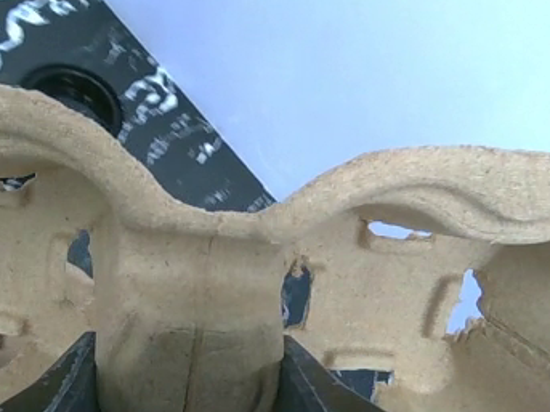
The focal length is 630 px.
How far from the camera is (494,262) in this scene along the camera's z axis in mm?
166

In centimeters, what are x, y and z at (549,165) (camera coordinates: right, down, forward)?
(4.8, -0.7, 11.8)

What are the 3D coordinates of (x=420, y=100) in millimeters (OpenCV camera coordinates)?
(117, -85, 540)

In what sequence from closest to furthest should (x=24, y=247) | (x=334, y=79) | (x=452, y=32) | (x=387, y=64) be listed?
(x=24, y=247), (x=452, y=32), (x=387, y=64), (x=334, y=79)

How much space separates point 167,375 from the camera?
119 mm

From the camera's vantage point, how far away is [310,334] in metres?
0.17

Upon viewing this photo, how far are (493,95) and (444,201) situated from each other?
1.365ft

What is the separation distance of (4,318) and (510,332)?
0.13 meters

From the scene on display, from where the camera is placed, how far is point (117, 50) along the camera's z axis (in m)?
0.65

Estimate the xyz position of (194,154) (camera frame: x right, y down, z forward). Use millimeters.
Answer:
(-86, -54, 670)

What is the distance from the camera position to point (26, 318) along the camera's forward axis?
155 millimetres

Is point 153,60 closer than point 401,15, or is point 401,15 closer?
point 401,15

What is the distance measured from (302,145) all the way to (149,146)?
0.505 feet

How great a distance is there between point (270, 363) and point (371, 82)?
1.510ft

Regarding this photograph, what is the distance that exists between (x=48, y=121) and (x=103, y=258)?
3.4 centimetres

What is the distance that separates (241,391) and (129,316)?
28 millimetres

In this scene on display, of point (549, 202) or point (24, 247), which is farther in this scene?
point (24, 247)

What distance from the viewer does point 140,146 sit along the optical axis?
24.96 inches

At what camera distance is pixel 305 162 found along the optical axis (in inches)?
25.90

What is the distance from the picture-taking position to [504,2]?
1.504 ft

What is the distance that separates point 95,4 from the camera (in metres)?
0.65

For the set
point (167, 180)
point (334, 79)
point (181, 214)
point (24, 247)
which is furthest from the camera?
point (167, 180)

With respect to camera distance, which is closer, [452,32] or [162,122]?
[452,32]
